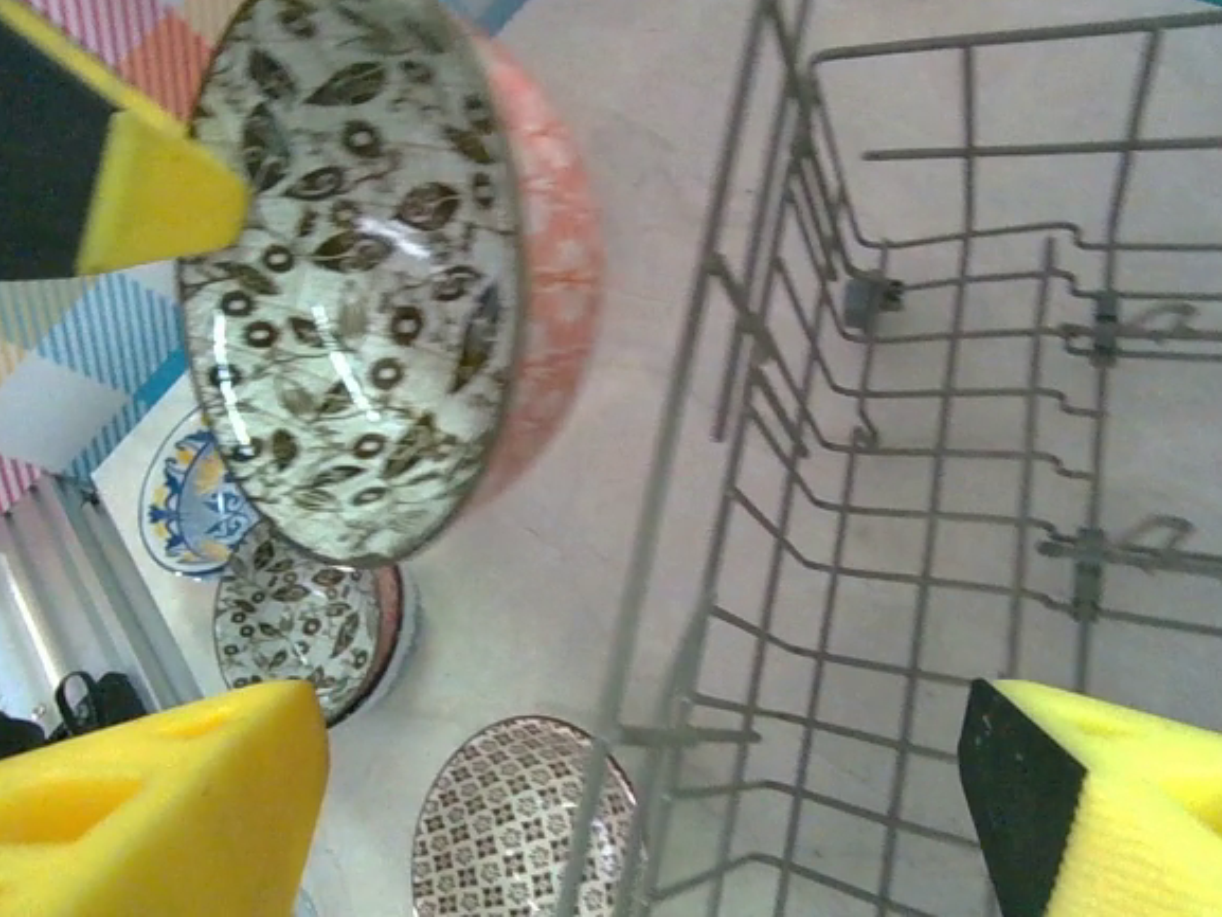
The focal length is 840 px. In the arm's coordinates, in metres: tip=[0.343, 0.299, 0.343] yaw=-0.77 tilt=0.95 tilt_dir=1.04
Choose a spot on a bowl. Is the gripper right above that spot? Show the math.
Bowl: pixel (356, 250)
Going straight down, the gripper lands at: (882, 790)
Offset right in the picture ≈ -0.093 m
Offset up in the picture ≈ 0.123 m
Picture right, in the arm's axes = (cos(yaw), sin(yaw)) = (cos(-0.77), sin(-0.77)) = (0.718, -0.696)
Picture up, in the arm's axes = (-sin(yaw), cos(yaw)) = (0.696, 0.718)
Move = offset right × picture right + offset up × picture up = -0.093 × (0.718, -0.696) + 0.123 × (0.696, 0.718) = (0.019, 0.153) m
New position = tip + move = (0.343, 0.299) + (0.019, 0.153) = (0.362, 0.452) m
Length of the move = √(0.019² + 0.153²) = 0.154 m
Lined up (within 0.02 m)? 0.154 ≥ 0.02, so no
